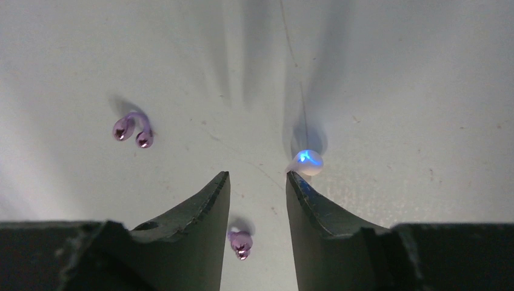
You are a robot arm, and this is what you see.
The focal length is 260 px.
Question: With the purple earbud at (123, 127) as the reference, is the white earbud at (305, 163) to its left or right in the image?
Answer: right

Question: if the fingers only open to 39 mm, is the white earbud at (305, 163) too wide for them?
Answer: No

